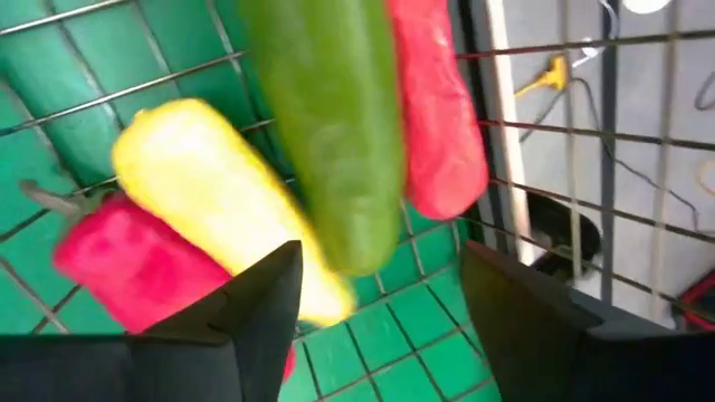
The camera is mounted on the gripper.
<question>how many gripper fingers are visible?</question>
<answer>Two gripper fingers are visible.</answer>
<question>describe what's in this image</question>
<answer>A dark two-fingered gripper is over a wire basket holding what look like vegetables: a long green one, a yellow one, a red one with a stem and another long red one.</answer>
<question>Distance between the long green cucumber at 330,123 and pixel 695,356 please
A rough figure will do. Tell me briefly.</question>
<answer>~11 cm</answer>
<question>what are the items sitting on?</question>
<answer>They're in a wire basket, with a green surface showing through the grid.</answer>
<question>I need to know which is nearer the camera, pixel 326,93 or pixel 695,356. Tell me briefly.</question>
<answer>pixel 695,356</answer>
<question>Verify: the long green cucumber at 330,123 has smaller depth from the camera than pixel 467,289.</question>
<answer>no</answer>
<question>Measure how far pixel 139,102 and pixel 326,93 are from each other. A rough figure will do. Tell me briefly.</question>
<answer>roughly 8 cm</answer>
